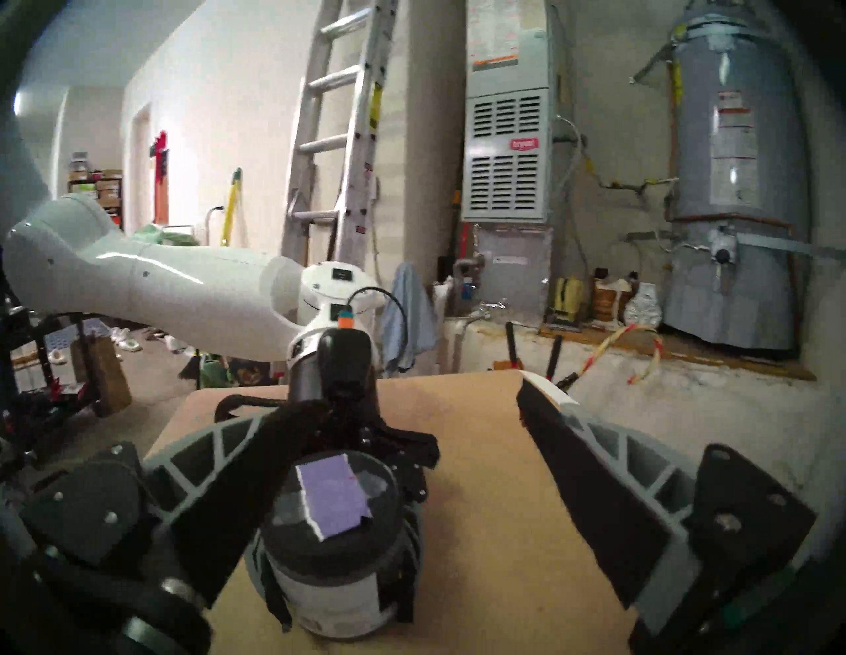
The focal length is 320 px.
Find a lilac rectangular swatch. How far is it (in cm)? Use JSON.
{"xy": [333, 494], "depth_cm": 14.0}
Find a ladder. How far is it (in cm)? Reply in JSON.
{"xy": [348, 219], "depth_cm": 121.6}
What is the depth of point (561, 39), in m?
1.15
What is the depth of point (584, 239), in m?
1.72
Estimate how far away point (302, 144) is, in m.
1.38
